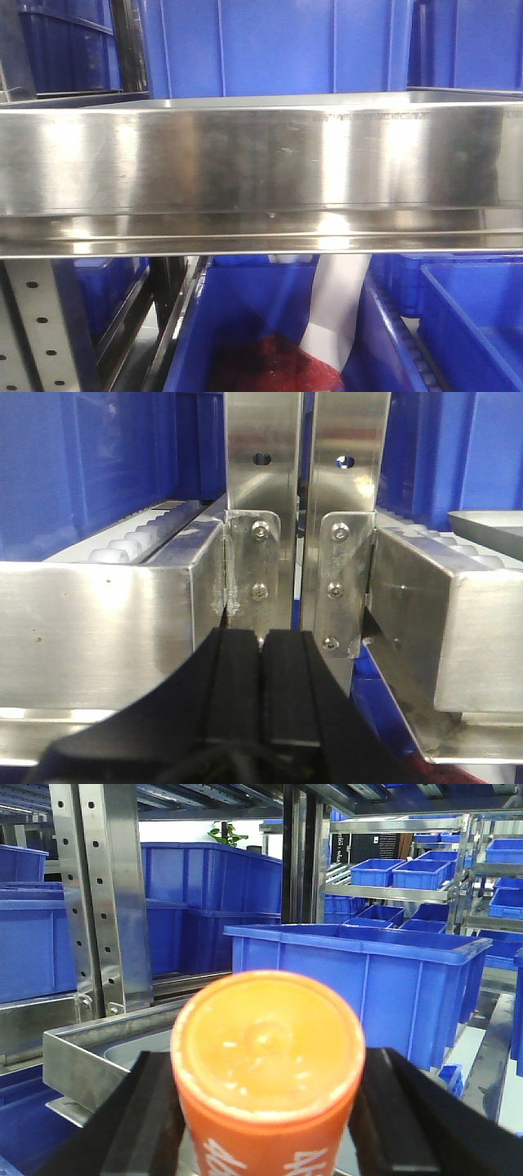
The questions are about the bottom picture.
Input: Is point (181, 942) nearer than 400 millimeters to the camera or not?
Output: No
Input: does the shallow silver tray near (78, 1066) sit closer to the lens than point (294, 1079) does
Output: No
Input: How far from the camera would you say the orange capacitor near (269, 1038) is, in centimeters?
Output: 9.4
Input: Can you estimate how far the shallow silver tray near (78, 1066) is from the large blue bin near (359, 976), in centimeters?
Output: 37.7
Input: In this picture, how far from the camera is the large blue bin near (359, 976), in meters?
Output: 0.548
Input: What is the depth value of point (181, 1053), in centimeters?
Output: 9.1
